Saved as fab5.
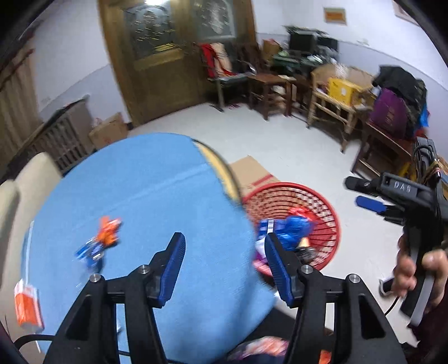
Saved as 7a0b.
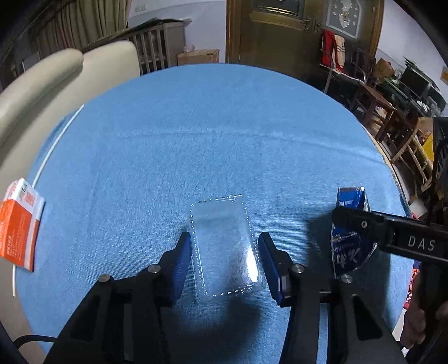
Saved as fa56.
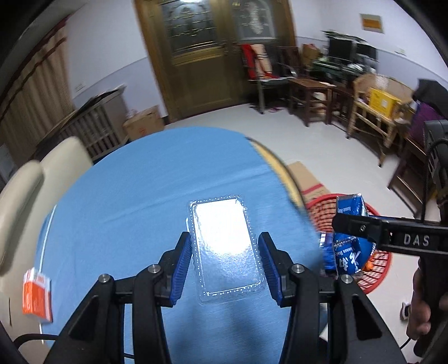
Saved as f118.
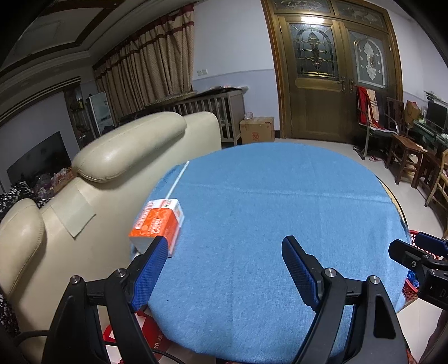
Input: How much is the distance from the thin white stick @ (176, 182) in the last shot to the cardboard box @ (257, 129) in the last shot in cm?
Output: 191.5 centimetres
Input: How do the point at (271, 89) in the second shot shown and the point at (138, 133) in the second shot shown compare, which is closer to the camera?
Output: the point at (138, 133) in the second shot shown
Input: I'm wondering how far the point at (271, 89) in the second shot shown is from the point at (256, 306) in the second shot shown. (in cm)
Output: 42.2 centimetres
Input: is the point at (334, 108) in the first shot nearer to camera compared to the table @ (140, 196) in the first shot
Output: no
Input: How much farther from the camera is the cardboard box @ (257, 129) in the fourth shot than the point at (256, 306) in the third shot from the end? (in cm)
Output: 208.9 centimetres
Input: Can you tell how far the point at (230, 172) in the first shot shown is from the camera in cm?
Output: 40.3 centimetres
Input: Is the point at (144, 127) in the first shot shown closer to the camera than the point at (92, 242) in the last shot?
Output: no
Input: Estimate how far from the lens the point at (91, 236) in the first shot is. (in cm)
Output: 31.7 centimetres
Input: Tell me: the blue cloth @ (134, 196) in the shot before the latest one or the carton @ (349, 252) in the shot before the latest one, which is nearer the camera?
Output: the carton
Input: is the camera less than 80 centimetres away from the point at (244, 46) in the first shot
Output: no
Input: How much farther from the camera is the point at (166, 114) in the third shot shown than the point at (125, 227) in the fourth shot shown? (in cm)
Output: 184.9 centimetres
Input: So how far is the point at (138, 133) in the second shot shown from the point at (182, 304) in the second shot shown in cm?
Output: 25.3 centimetres
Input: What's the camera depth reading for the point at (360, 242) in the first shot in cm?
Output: 75.7 centimetres
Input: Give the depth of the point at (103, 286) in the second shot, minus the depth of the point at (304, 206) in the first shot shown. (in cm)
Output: -36.2 centimetres
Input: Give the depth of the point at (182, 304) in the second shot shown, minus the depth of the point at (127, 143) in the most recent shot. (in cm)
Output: -33.0 centimetres
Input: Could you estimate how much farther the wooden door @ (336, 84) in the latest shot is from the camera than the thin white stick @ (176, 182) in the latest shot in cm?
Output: 114.9 centimetres
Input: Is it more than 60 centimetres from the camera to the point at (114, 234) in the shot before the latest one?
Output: no
